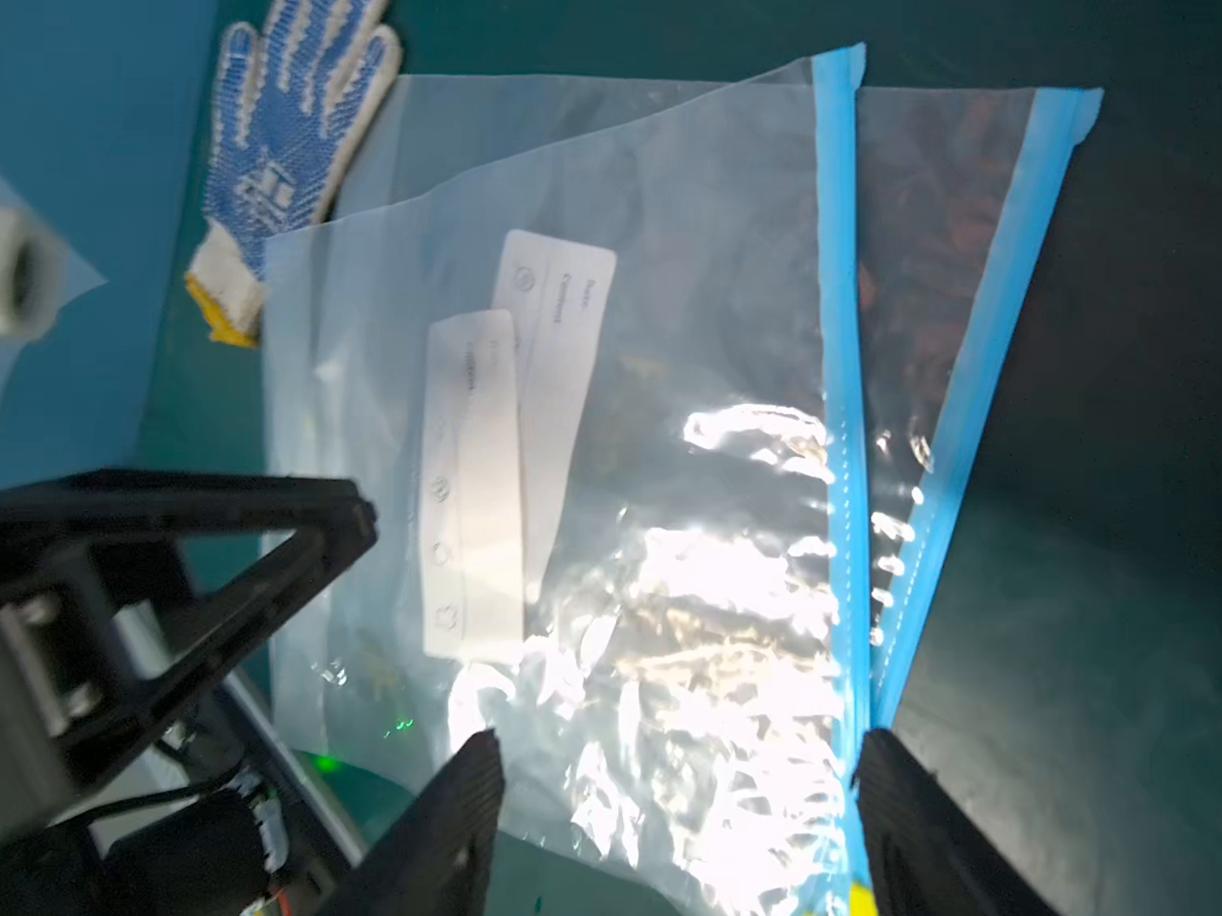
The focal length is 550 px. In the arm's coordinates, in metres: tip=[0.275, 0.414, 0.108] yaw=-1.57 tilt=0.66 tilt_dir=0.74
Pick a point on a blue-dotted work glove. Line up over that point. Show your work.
Blue-dotted work glove: at (294, 127)
Going straight down, the gripper lands at: (807, 627)
Error right in the picture ≈ -0.296 m
Error up in the picture ≈ 0.230 m
Picture right, in the arm's axes = (cos(yaw), sin(yaw)) = (cos(-1.57), sin(-1.57)) = (0.001, -1.000)
Picture up, in the arm's axes = (-sin(yaw), cos(yaw)) = (1.000, 0.001)
Move = error right × picture right + error up × picture up = -0.296 × (0.001, -1.000) + 0.230 × (1.000, 0.001) = (0.230, 0.296) m
Target = tip + move = (0.275, 0.414) + (0.230, 0.296) = (0.505, 0.710) m
Distance to move = √(0.230² + 0.296²) = 0.375 m
Lined up already (within 0.02 m)? 0.375 ≥ 0.02, so no
